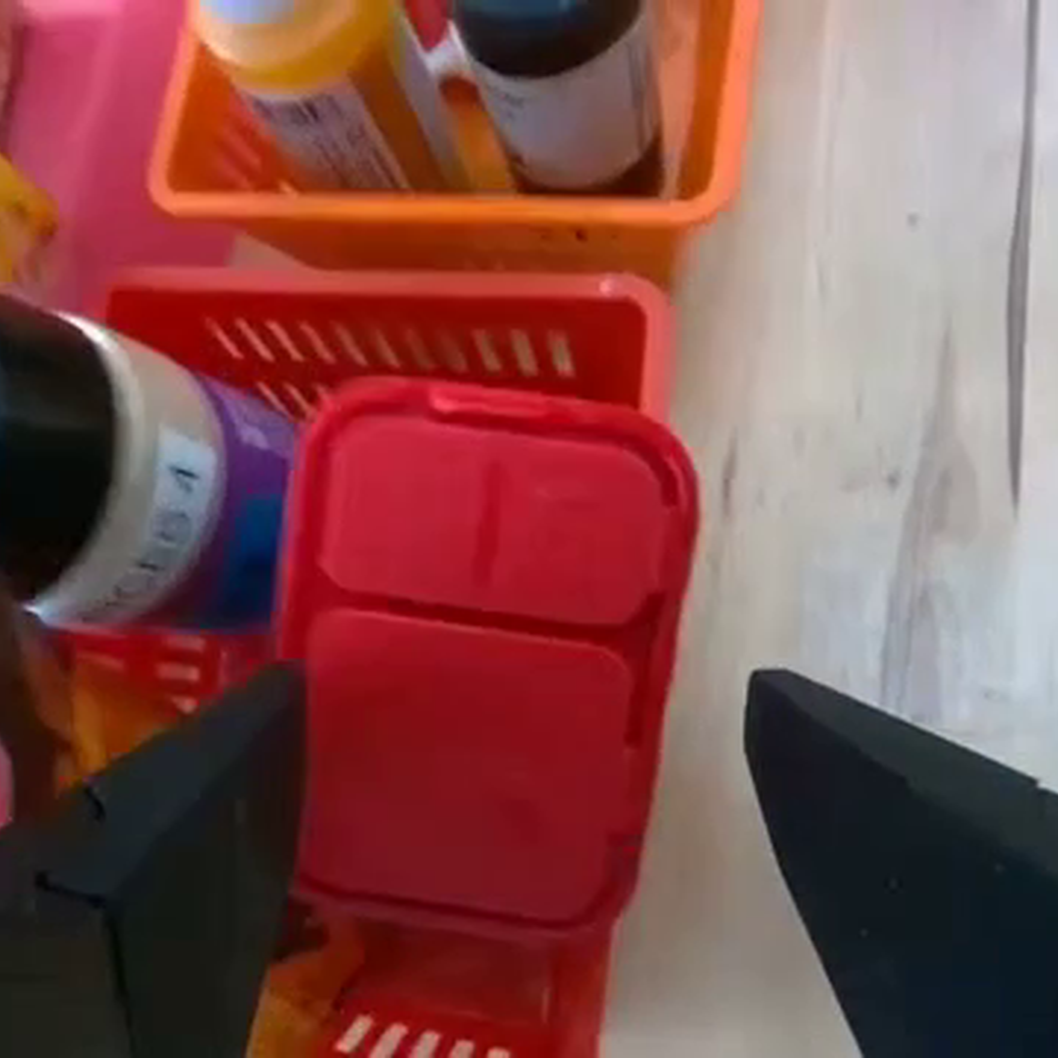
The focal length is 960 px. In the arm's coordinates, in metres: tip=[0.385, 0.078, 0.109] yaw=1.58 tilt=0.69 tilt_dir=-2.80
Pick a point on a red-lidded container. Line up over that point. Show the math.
Red-lidded container: pixel (489, 524)
Where the gripper would land: (533, 706)
Offset right in the picture: about -0.003 m
Offset up in the picture: about 0.020 m
Picture right, in the arm's axes = (cos(yaw), sin(yaw)) = (cos(1.58), sin(1.58)) = (-0.009, 1.000)
Picture up, in the arm's axes = (-sin(yaw), cos(yaw)) = (-1.000, -0.009)
Move = offset right * picture right + offset up * picture up = -0.003 * (-0.009, 1.000) + 0.020 * (-1.000, -0.009) = (-0.020, -0.003) m
Target = tip + move = (0.385, 0.078) + (-0.020, -0.003) = (0.365, 0.075) m
Distance to move = sqrt((-0.020)^2 + (-0.003)^2) = 0.02022 m
Lined up already (within 0.02 m)? 0.02022 >= 0.02, so no
